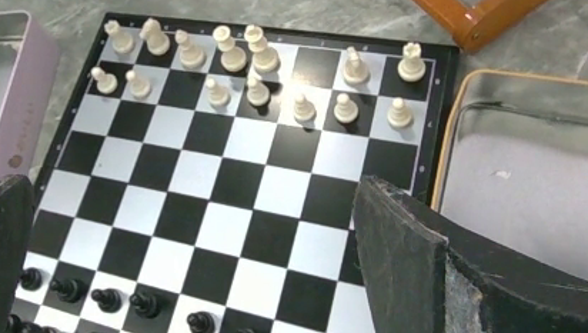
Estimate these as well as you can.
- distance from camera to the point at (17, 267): 13 cm.
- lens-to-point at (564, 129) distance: 41 cm.
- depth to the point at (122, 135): 45 cm.
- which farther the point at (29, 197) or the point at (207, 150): The point at (207, 150).
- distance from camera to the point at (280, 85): 44 cm.
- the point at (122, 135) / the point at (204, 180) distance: 8 cm.
